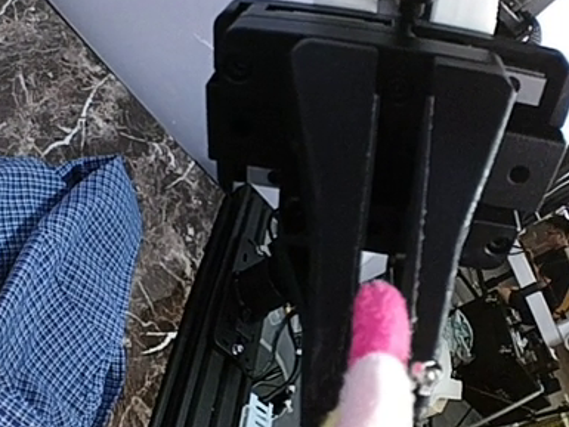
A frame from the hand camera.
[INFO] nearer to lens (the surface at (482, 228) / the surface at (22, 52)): The surface at (482, 228)
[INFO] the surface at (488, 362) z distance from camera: 3546 mm
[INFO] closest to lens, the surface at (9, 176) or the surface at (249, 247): The surface at (9, 176)
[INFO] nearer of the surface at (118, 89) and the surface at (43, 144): The surface at (43, 144)
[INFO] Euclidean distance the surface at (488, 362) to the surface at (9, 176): 3826 mm
